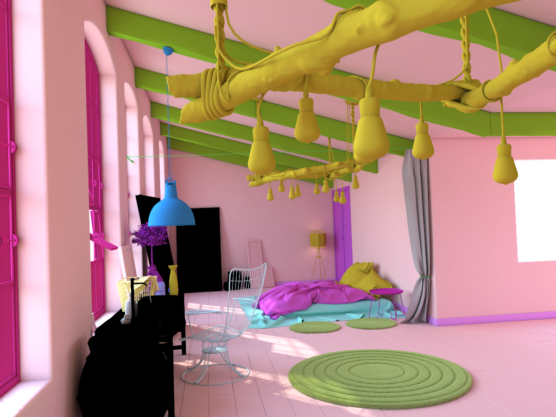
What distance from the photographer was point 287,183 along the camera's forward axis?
13.3 metres

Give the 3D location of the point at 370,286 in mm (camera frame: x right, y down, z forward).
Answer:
(1739, 1378, 9100)

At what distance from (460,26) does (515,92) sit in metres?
1.89

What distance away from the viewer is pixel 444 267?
7.51 m

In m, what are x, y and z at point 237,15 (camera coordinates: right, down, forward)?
(-0.40, -1.98, 4.80)

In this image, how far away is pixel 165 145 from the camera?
482 inches

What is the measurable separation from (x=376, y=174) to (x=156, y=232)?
536cm

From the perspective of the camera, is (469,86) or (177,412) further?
(177,412)

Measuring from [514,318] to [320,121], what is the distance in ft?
14.4

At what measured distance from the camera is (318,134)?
188 cm

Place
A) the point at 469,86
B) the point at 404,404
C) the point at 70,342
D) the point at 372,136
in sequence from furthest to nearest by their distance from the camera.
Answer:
the point at 404,404 > the point at 70,342 > the point at 469,86 > the point at 372,136

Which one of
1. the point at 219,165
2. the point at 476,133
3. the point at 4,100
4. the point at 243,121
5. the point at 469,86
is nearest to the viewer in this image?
the point at 469,86

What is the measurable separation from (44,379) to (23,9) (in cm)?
242

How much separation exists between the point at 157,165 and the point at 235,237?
3.67 meters

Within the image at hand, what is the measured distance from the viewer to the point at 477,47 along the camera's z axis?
172 inches

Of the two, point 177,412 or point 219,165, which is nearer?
point 177,412

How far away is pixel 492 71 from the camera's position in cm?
478

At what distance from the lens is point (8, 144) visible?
121 inches

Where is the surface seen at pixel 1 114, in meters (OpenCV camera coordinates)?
(-1.72, -0.62, 2.99)

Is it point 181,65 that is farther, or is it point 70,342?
point 181,65

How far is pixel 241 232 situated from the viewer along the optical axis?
43.0 feet

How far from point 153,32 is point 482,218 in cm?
556

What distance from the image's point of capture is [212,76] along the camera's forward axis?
6.03 ft
